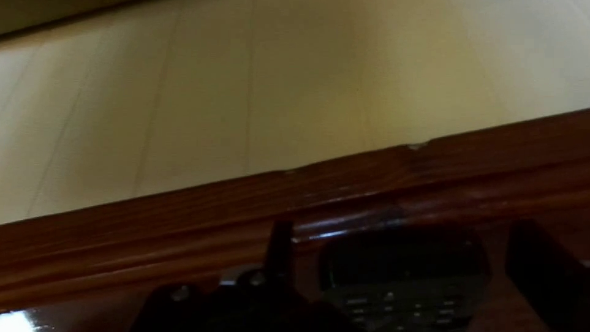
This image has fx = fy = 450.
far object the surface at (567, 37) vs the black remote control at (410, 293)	surface at (567, 37)
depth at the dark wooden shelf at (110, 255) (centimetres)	18.2
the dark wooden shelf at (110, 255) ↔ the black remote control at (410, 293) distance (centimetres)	11.8
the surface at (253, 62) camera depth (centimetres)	39.1
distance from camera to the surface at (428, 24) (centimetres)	36.9
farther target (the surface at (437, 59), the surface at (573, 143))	surface at (437, 59)
